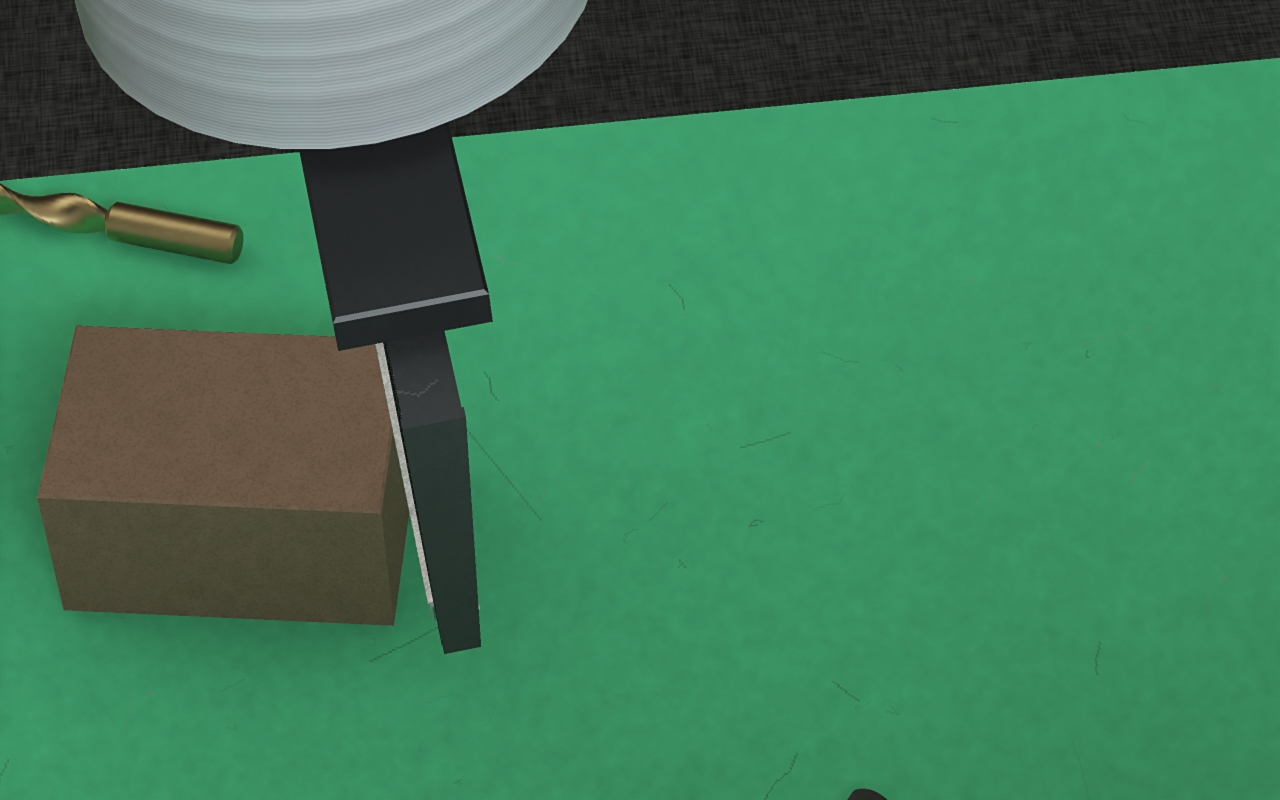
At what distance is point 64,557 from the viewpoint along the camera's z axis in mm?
911

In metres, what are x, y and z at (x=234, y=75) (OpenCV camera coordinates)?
(-0.050, -0.040, 0.422)

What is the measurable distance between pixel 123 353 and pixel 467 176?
15.0 cm

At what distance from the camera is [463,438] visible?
417mm

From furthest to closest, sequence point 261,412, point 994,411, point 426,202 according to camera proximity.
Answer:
point 994,411, point 261,412, point 426,202

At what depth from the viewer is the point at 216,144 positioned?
2.20 meters

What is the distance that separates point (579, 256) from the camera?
101.1 centimetres

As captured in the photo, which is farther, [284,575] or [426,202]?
[284,575]

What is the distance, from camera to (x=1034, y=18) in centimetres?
226.4

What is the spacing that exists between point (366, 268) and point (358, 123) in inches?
0.78

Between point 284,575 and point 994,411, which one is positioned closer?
point 284,575

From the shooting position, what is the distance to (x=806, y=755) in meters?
0.90

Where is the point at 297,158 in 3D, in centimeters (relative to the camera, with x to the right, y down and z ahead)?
(-10.3, -7.3, 103.8)

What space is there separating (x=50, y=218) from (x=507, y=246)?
135mm

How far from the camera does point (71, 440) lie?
90.3 cm

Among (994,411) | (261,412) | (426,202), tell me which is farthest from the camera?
(994,411)

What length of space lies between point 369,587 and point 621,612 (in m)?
0.07

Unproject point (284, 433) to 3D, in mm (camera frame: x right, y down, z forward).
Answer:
(-93, 9, 904)

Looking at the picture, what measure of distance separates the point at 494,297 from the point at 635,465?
7.5 cm

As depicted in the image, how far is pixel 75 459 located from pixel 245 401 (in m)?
0.05

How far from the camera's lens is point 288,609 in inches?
36.32

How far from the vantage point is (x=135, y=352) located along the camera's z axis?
3.025 ft

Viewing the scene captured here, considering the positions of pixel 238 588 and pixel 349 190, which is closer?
pixel 349 190
